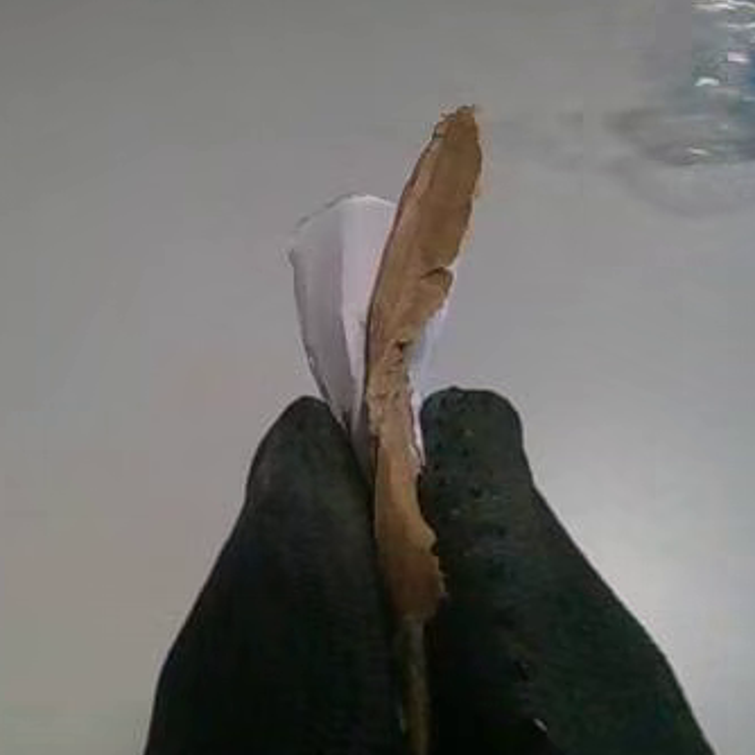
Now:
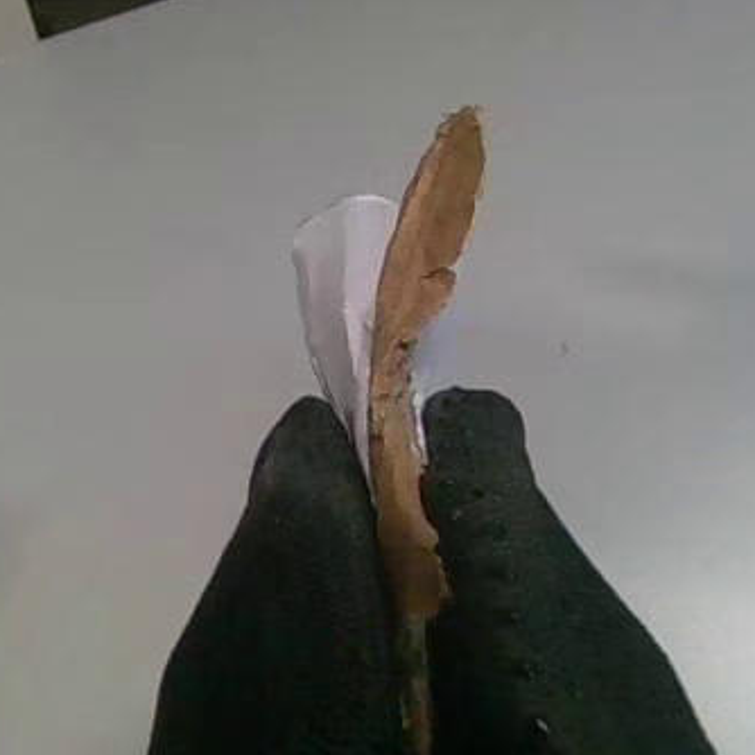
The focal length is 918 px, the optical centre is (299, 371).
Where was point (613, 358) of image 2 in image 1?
[173, 200]
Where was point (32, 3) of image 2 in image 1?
out of view
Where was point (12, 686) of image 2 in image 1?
out of view
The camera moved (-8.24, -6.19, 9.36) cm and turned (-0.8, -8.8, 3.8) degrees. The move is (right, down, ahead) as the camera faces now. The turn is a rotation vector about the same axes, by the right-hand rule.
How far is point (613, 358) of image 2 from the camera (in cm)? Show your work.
Same point in image 1: (173, 200)
Lens distortion: small
Corrected for the turn = (173, 200) rotated by (0.8, 8.8, -3.8) degrees = (303, 192)
Shift in x = 303 - 613 = -310 px
Pixels from centre = 303 - 299 = 4 px
Depth = (focal length * move right - pixels from centre * move ahead) / shift = (918 * (-8.24) - 4 * 9.36) / (-310) = (-7564.32 - 37.44) / (-310) = -7601.76 / (-310) = 24.5 cm
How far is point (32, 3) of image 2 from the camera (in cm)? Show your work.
Same point in image 1: out of view, so can't triangulate
Depth by eye ≈ 99.8 cm
